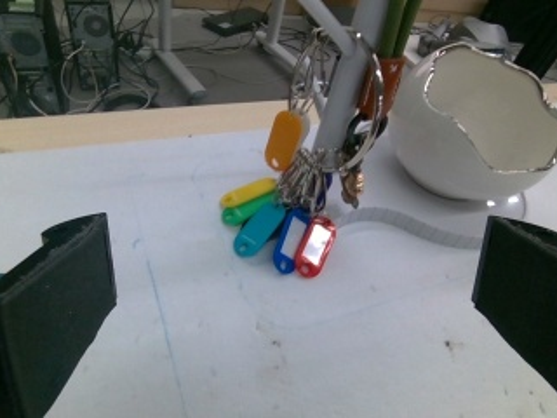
Q: Find the depth of the key tags @ 288,230. Measure in millimetres. Format: JSON
A: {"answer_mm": 269}
Q: Can you tell me whether point 260,185 or point 244,307 is closer to the camera? Format: JSON
A: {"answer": "point 244,307"}
Q: is point 275,350 behind point 114,401 depth-wise
Format: JSON
A: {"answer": true}
Q: So how far away from us is point 489,115 in this picture? Measure in millimetres. Format: JSON
A: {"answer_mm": 355}
Q: I'm trying to figure out if point 441,107 or point 197,225 is closer to the camera. Which? Format: JSON
A: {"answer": "point 197,225"}
Q: How far apart are the key tags @ 288,230 and point 441,107 in real space, point to point? Measure in millimetres. Format: JSON
A: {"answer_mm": 204}
Q: Let me check the distance from point 244,307 to point 275,350. Measure in millimetres. Format: JSON
A: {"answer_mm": 34}
Q: Based on this photo, what's the distance between point 197,225 and point 260,185? Measure in millimetres. Format: JSON
A: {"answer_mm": 59}
